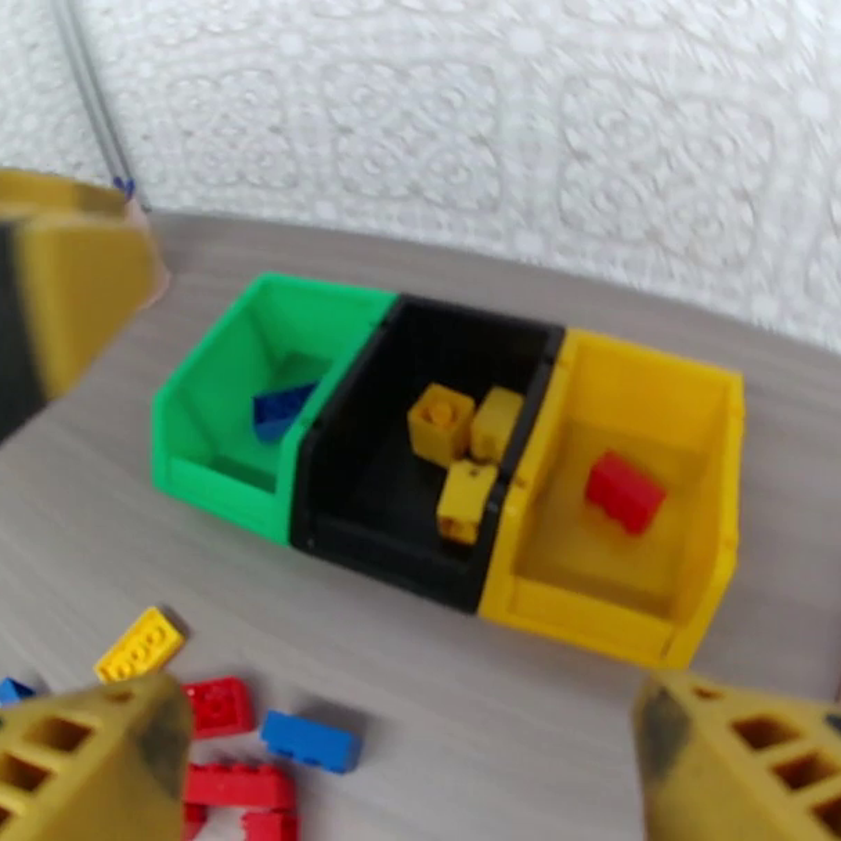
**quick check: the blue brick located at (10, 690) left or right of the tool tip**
Left.

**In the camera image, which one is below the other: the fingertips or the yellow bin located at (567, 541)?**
The fingertips.

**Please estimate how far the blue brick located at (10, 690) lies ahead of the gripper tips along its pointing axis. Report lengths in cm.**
10.8 cm.

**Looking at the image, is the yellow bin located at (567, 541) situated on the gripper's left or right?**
Right.

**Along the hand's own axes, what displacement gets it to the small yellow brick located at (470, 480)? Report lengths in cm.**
2.9 cm right, 10.4 cm down and 23.7 cm forward.

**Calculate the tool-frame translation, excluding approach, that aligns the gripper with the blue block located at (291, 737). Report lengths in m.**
0.069 m left and 0.180 m down.

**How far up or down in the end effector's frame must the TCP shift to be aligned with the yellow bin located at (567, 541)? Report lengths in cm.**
13.8 cm down.

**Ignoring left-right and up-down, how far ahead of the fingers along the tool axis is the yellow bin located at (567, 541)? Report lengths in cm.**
21.9 cm.

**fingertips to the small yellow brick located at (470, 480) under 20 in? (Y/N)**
Y.

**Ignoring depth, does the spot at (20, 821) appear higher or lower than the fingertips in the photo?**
Lower.

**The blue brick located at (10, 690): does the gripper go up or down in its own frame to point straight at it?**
Down.

